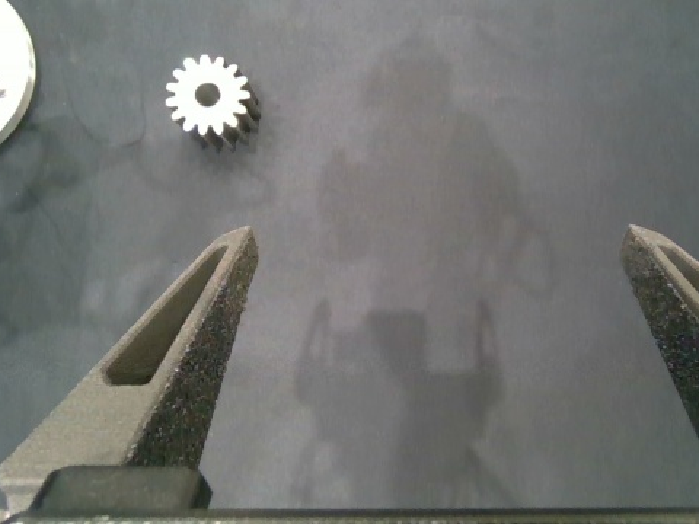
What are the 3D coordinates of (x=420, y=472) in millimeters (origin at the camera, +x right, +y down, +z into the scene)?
(45, 135, 298)

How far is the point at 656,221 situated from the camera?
11.95 inches

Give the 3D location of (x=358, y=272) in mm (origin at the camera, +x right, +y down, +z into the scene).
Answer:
(7, 7, 310)

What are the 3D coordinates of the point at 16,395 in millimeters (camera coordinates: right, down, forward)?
(-206, 83, 314)

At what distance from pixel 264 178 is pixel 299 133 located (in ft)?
0.125

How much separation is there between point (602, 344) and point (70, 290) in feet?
1.138

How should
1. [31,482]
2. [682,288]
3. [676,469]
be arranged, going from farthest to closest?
[676,469], [682,288], [31,482]

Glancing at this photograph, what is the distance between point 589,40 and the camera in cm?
31.6

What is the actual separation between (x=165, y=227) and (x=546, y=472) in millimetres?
294

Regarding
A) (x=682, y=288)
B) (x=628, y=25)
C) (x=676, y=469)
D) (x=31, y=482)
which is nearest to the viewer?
(x=31, y=482)

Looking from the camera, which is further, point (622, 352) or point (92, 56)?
point (92, 56)

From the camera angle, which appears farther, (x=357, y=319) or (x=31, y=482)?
(x=357, y=319)

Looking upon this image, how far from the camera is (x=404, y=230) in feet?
1.020

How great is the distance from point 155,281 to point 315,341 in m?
0.109

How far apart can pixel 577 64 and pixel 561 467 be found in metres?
0.274

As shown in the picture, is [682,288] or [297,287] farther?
[297,287]

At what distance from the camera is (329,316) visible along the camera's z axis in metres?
0.309

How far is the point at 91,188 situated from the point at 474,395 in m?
0.282

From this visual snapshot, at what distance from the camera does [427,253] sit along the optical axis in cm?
30.9

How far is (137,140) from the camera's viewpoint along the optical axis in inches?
12.75

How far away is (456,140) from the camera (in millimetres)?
314

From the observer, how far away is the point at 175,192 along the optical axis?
0.320 meters

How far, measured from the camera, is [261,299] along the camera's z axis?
0.312 meters
